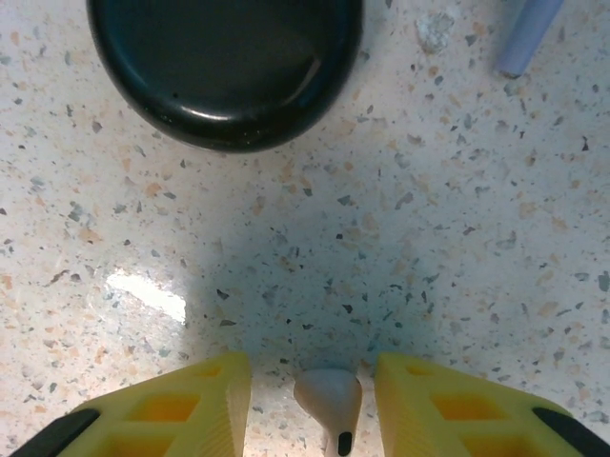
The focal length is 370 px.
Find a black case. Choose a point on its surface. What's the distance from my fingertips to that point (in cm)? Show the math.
Where the fingertips would meet: pixel (311, 370), depth ≈ 9.3 cm
Black case: pixel (223, 67), depth ≈ 6.5 cm
Ahead = object depth - fingertip depth = 6.5 - 9.3 = -2.8 cm
Right of the fingertips ≈ -1.6 cm
Down from the fingertips ≈ -6.3 cm
Total distance = sqrt(ahead^2 + right^2 + down^2) = sqrt((-2.8)^2 + (-1.6)^2 + (-6.3)^2) = 7.1 cm
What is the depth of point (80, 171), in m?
0.085
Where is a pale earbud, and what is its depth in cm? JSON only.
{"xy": [329, 401], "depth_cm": 8.6}
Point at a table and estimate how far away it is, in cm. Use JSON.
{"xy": [448, 247], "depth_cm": 8.9}
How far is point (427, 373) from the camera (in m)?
0.077
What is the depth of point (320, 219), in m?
0.088
